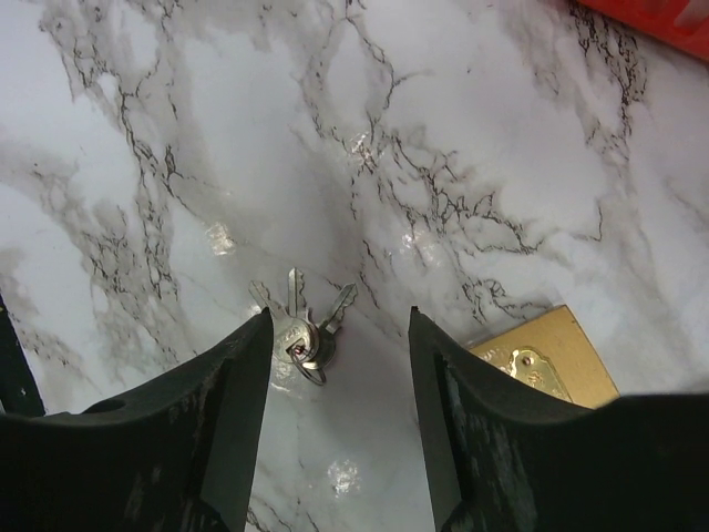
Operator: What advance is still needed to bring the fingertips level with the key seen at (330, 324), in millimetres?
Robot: around 21 mm
